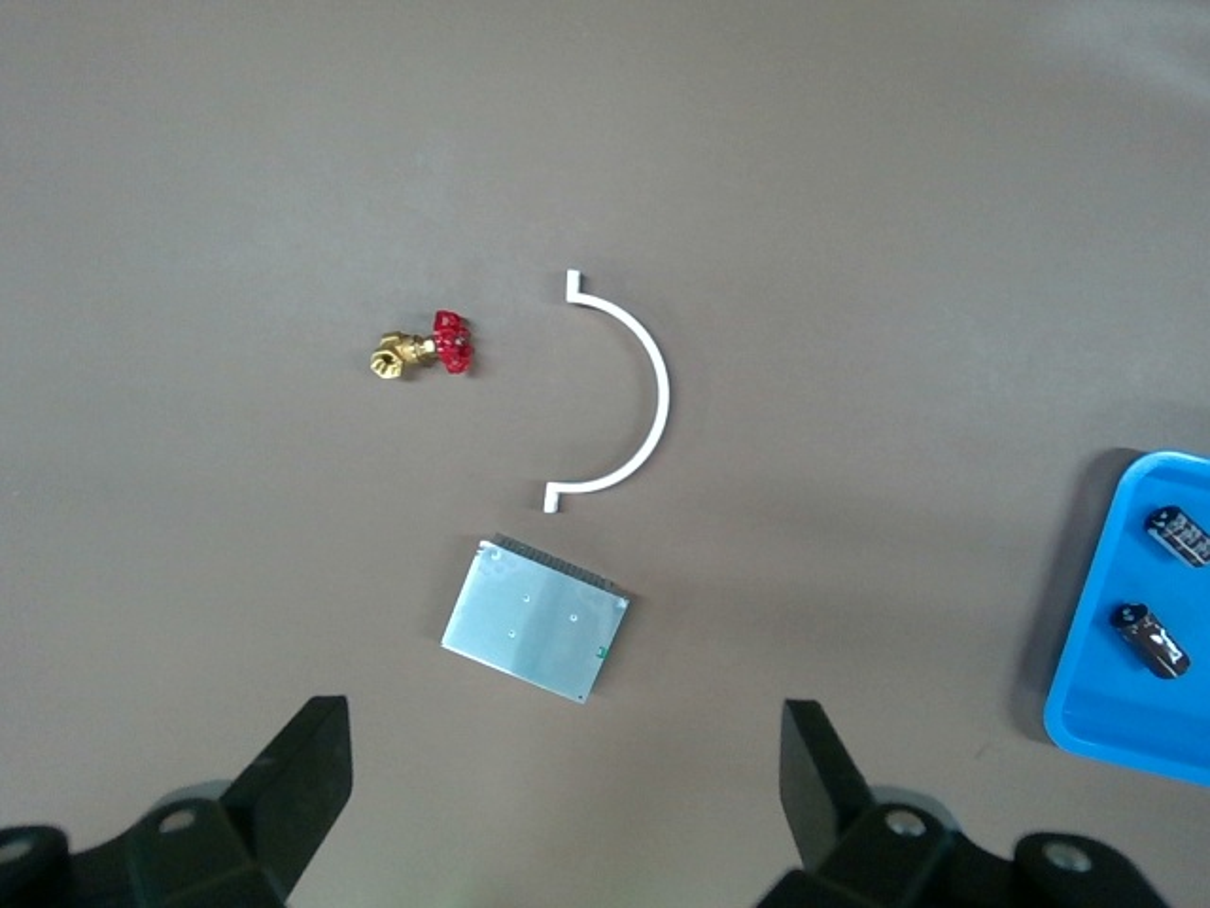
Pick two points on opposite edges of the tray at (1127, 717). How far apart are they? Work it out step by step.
Real span ≈ 25.0 cm
Edges: (1126, 470), (1126, 765)
Apparent span = 765 - 470 = 295 px
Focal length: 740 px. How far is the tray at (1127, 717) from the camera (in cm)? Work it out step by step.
Distance = focal length * real span / apparent span = 740 * 25.0 / 295 = 62.7 cm
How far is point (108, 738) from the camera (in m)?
0.662
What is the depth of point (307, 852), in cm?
13.0
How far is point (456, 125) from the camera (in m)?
0.590
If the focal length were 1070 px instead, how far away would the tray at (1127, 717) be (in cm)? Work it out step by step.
Distance = focal length * real span / apparent span = 1070 * 25.0 / 295 = 90.7 cm
